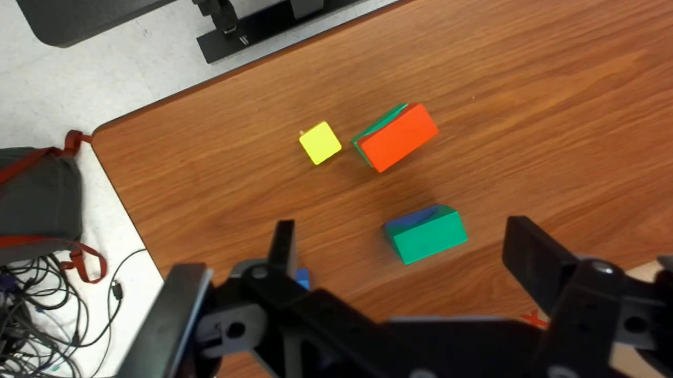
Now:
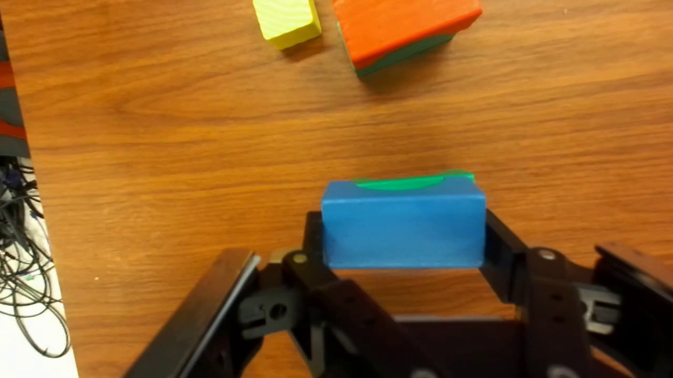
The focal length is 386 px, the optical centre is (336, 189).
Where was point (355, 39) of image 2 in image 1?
[377, 161]
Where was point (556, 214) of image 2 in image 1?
[500, 207]
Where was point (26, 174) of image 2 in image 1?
[19, 275]
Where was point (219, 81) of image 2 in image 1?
[281, 189]
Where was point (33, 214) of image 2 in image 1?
[39, 309]
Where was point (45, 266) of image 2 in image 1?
[66, 352]
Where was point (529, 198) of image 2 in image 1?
[483, 203]
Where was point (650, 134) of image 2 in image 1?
[536, 150]
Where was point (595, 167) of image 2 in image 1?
[513, 175]
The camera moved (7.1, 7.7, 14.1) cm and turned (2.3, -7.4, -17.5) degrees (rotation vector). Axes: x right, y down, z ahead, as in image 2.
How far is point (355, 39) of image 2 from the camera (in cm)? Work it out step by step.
Match in image 1: (377, 161)
Lens distortion: small
With the camera's turn undone = (377, 161) rotated by (-2.3, 7.4, 17.5) degrees = (432, 197)
Disparity in y = 197 − 39 = 158 px
Pixels from centre = 197 − 189 = 8 px
Depth = (focal length × move down − pixels from centre × move ahead) ÷ disparity = (386 × 7.7 − 8 × 14.1) ÷ 158 = (2972.2 − 112.8) ÷ 158 = 2859.4 ÷ 158 = 18.1 cm
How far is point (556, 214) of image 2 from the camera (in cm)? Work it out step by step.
Match in image 1: (500, 207)
Lens distortion: small
With the camera's turn undone = (500, 207) rotated by (-2.3, 7.4, 17.5) degrees = (546, 284)
Disparity in y = 284 − 214 = 70 px
Pixels from centre = 284 − 189 = 95 px
Depth = (focal length × move down − pixels from centre × move ahead) ÷ disparity = (386 × 7.7 − 95 × 14.1) ÷ 70 = (2972.2 − 1339.5) ÷ 70 = 1632.7 ÷ 70 = 23.3 cm
